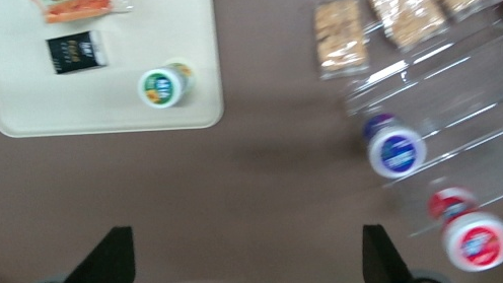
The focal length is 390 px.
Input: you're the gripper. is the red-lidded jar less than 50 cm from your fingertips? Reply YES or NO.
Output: YES
